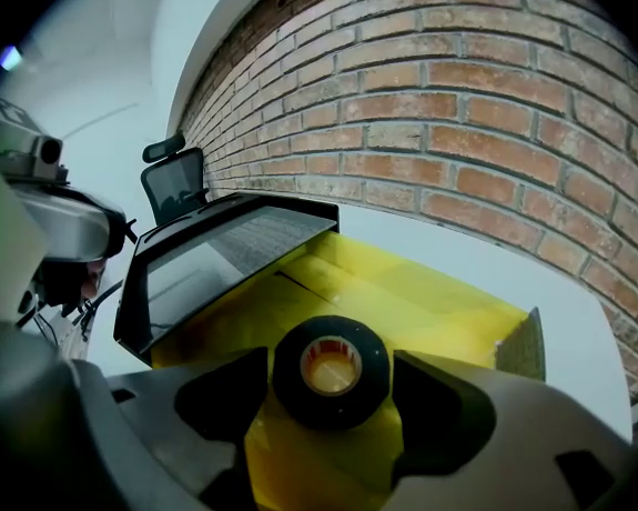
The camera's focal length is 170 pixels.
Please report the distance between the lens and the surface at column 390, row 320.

131 millimetres.

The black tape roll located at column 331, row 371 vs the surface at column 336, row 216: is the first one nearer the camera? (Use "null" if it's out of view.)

Yes.

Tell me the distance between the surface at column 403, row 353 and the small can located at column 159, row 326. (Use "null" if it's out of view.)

null

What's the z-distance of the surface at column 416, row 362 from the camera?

68 millimetres.

